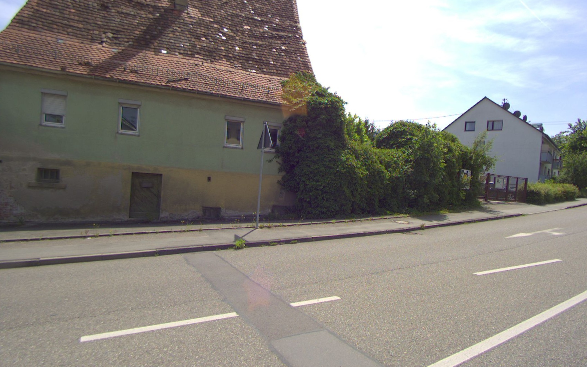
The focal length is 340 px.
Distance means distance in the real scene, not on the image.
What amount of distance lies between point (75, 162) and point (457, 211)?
52.7 ft

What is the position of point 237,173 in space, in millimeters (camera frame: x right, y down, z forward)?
(-2267, -394, 13797)

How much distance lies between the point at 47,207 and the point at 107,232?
214 inches

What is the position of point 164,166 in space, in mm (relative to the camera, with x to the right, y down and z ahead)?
(-4878, -604, 12777)

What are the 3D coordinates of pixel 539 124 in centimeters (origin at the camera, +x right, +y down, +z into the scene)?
(3368, -772, 4695)

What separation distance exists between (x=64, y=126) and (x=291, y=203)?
28.8ft

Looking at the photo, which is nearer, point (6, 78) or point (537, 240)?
point (537, 240)

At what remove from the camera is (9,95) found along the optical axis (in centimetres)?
1116

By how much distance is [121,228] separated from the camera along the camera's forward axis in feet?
31.0

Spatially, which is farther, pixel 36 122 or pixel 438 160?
pixel 438 160

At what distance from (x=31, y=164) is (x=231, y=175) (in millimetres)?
6744

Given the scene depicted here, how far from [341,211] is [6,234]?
33.6 ft

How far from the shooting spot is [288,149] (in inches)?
544

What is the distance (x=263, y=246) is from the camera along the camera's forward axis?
8.37m

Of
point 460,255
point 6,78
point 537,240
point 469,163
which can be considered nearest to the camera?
point 460,255

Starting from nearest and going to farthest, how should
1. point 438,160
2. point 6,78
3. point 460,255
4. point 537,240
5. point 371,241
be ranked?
point 460,255
point 371,241
point 537,240
point 6,78
point 438,160

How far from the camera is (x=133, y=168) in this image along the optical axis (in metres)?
12.4

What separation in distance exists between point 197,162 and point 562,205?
2365 cm

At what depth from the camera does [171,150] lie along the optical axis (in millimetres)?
12903

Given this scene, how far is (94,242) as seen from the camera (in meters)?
7.39

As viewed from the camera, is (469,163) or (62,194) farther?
(469,163)

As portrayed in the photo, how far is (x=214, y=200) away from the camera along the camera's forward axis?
1354 cm

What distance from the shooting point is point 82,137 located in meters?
11.9
